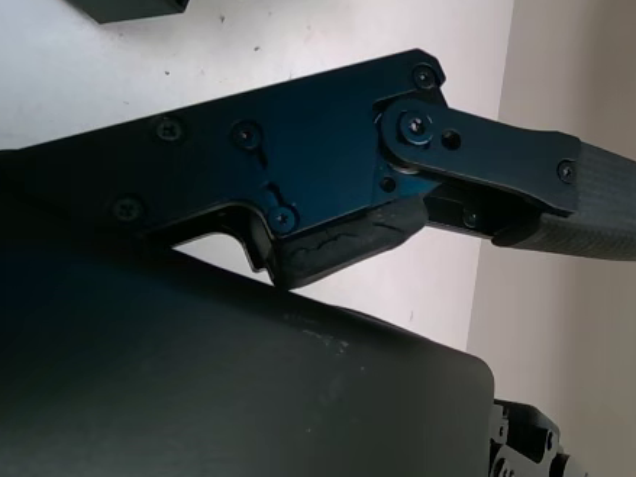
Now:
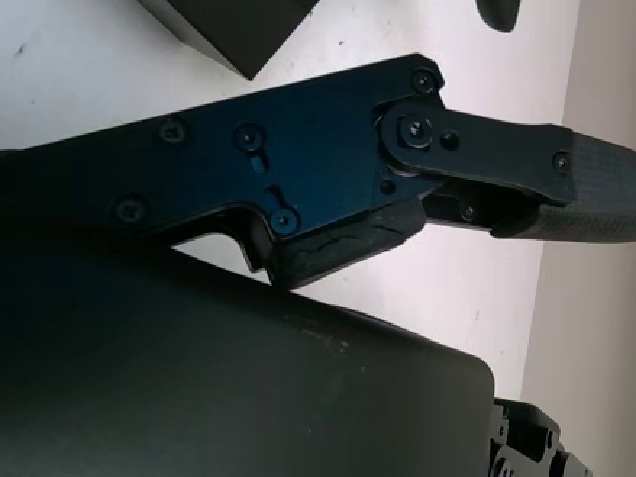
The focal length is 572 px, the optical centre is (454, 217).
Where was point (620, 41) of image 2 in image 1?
[556, 42]
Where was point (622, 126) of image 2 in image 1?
[558, 126]
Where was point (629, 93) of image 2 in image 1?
[565, 93]
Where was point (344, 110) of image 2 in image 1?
on the gripper
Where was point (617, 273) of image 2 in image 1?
[554, 269]
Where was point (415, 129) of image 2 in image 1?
on the gripper
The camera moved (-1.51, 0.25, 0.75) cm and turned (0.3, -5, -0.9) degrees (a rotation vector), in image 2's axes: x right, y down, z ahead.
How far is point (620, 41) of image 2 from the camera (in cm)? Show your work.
Match in image 1: (556, 42)
Lens distortion: small
With the camera's turn undone = (556, 42) rotated by (-0.3, 5, 0.9) degrees = (611, 44)
Shift in x = 611 - 620 = -9 px, too small to triangulate
Estimated depth ~ 99.6 cm
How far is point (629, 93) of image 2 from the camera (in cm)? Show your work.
Match in image 1: (565, 93)
Lens distortion: small
With the camera's turn undone = (565, 93) rotated by (-0.3, 5, 0.9) degrees = (620, 96)
Shift in x = 620 - 629 = -9 px, too small to triangulate
Estimated depth ~ 97.7 cm
